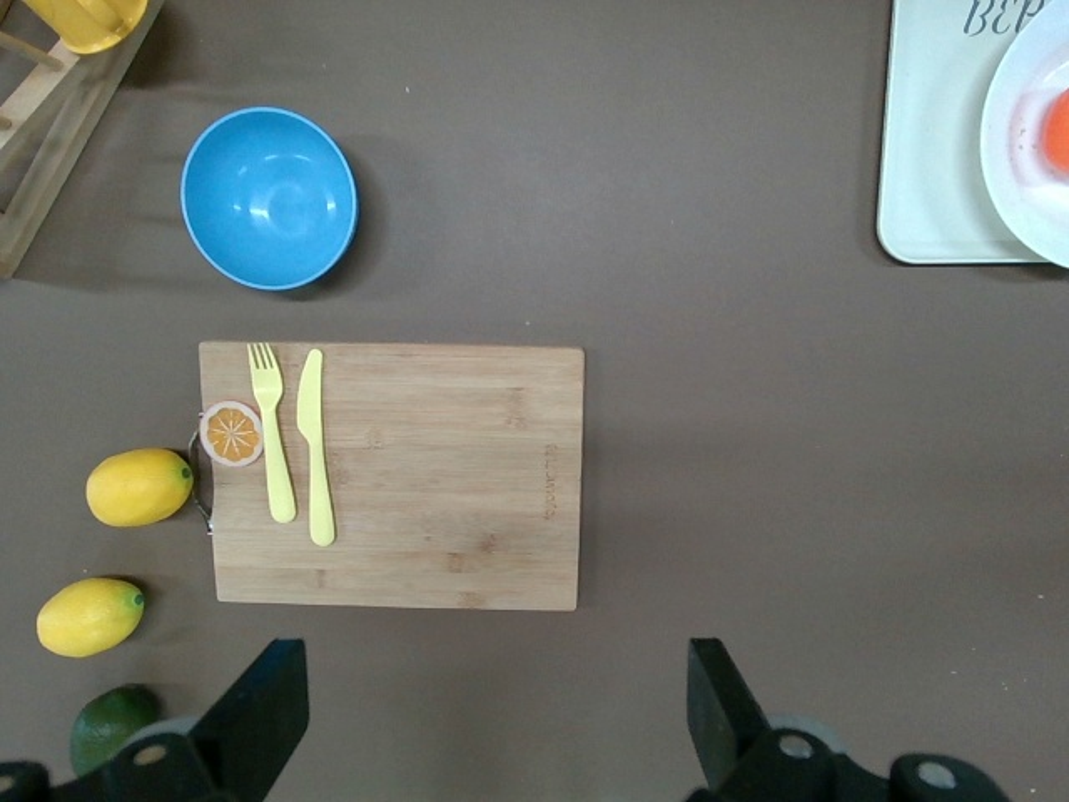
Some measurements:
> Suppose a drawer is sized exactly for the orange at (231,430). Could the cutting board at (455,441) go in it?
No
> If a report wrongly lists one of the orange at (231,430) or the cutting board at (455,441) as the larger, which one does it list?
The orange
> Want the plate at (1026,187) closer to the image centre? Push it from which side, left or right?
Right
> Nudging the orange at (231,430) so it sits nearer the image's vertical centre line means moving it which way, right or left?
Right
